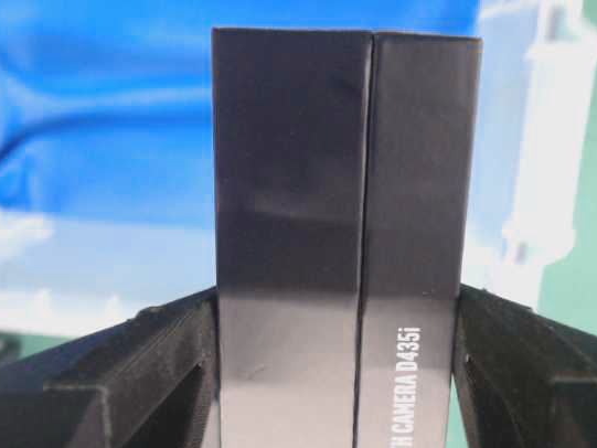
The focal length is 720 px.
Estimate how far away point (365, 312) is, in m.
0.141
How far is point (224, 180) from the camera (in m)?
0.129
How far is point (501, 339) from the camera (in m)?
0.116
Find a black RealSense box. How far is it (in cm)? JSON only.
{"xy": [344, 127], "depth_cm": 12.7}
